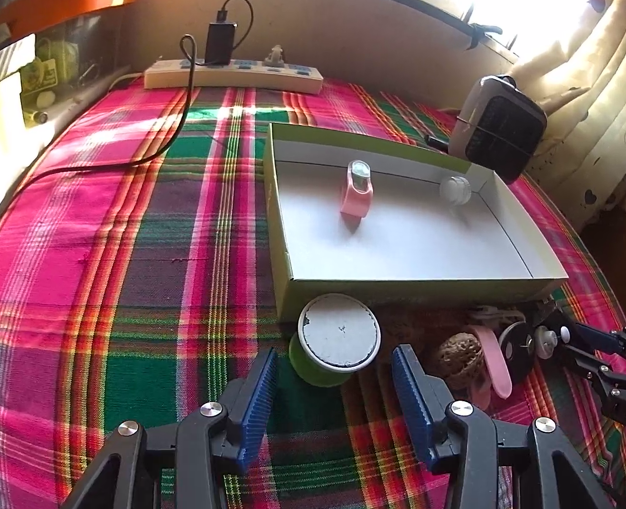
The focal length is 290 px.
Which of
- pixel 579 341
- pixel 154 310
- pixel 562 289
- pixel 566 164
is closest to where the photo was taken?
pixel 154 310

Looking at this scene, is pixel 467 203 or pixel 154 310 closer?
pixel 154 310

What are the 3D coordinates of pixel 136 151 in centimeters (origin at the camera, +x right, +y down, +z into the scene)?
(-15.1, -9.0, 20.8)

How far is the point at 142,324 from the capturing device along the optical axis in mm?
124

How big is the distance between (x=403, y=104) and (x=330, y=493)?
56.1 centimetres

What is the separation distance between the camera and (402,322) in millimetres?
131

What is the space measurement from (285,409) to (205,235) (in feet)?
0.355

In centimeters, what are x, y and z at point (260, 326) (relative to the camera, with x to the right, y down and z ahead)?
(-2.6, 3.5, 13.9)

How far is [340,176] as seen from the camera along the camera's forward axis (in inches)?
9.29

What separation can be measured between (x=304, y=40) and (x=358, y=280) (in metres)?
0.527

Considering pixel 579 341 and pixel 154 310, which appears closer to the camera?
pixel 154 310

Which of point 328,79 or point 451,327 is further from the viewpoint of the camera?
point 328,79

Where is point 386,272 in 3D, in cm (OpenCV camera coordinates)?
(4.6, 1.1, 17.9)

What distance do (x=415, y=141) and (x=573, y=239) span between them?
30.7 centimetres

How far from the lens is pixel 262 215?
0.189 meters

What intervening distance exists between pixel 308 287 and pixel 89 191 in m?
0.187

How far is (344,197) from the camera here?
204mm

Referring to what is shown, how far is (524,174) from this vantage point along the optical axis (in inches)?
17.65

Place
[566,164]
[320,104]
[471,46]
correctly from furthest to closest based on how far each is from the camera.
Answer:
[566,164]
[471,46]
[320,104]

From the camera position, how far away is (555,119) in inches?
18.47

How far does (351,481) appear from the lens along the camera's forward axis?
0.098 metres

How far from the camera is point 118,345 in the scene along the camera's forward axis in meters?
0.114

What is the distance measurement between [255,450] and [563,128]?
0.819 meters
